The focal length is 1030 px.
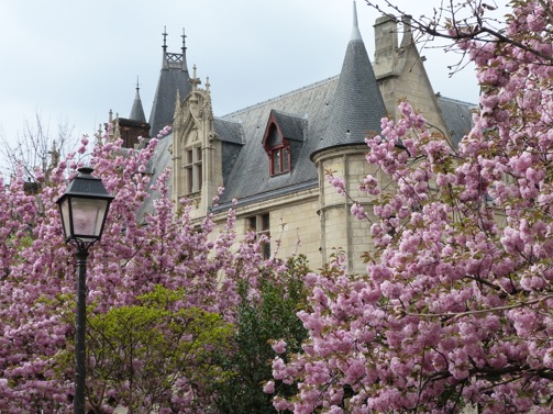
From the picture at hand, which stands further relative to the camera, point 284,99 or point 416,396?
point 284,99

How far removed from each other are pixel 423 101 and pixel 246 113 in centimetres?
957

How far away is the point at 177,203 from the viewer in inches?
1432

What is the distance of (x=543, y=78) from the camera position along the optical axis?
10854 mm

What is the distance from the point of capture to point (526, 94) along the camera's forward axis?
11.9m

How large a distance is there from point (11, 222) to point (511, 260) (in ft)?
43.2

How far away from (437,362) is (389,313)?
2.41ft

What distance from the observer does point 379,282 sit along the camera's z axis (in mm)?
11553

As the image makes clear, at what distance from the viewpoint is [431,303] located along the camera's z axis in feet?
35.5

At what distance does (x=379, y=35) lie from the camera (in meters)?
32.0

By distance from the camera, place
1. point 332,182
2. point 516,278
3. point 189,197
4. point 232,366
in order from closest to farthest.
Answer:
point 516,278
point 332,182
point 232,366
point 189,197

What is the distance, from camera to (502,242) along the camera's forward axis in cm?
1070

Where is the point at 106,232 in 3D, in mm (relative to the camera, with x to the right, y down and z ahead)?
(-3377, 501, 20490)

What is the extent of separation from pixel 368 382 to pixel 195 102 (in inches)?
1021

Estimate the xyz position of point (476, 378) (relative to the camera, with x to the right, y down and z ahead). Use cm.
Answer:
(238, 204, 1225)

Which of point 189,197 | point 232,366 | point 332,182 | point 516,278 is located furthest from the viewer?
point 189,197

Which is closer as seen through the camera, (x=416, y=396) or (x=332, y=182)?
(x=416, y=396)

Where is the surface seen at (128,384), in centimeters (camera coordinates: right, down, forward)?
(-262, 314, 1826)

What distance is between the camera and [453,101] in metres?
37.0

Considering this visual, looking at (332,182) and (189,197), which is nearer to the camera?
(332,182)

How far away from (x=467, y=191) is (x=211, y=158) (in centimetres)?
2421

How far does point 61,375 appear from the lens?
1828 centimetres

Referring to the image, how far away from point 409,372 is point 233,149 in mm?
26370
